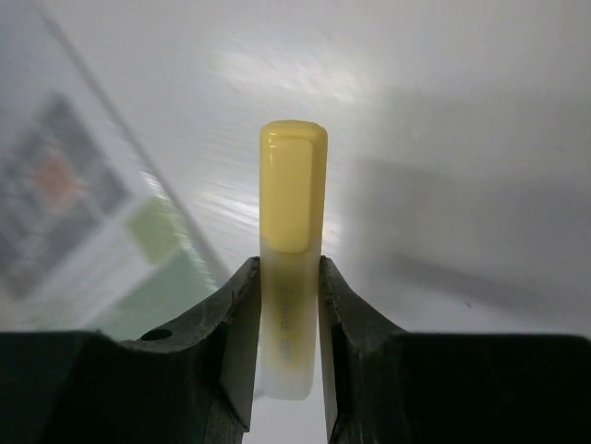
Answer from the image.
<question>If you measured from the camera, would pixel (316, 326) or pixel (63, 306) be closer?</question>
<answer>pixel (316, 326)</answer>
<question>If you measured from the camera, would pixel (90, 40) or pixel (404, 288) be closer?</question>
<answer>pixel (404, 288)</answer>
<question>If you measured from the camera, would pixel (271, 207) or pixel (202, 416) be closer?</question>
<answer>pixel (202, 416)</answer>
